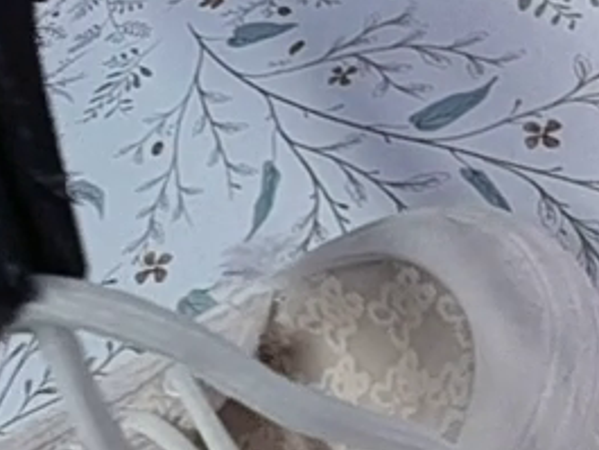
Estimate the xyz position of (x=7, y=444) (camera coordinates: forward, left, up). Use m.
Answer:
(0.162, 0.067, -0.049)

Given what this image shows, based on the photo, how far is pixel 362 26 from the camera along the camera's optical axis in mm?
313

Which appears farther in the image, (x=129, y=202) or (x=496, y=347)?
(x=129, y=202)

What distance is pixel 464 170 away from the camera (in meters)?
0.24

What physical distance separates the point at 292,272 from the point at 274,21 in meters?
0.19

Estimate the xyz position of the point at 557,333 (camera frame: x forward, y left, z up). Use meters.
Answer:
(0.145, -0.051, -0.021)

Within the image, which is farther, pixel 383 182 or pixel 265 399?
pixel 383 182

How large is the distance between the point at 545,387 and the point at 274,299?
2.60 inches

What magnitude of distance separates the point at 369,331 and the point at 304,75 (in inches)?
6.29

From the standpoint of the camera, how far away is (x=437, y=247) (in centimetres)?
16.4

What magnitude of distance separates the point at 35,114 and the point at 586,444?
121mm

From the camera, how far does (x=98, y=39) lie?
39.0cm

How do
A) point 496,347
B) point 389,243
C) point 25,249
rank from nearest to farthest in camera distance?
point 25,249 → point 496,347 → point 389,243

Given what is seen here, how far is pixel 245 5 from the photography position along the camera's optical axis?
356 mm

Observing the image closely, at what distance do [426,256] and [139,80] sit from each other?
8.77 inches

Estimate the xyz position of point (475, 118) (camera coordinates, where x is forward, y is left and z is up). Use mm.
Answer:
(257, -60, 37)

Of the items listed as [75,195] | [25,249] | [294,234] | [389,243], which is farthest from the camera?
[75,195]

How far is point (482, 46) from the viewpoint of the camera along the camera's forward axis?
279 millimetres

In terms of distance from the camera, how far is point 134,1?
0.40 m

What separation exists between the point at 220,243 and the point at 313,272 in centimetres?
9.2

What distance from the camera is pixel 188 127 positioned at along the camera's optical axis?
311 mm

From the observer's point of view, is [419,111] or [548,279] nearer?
[548,279]

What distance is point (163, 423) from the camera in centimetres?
15.6
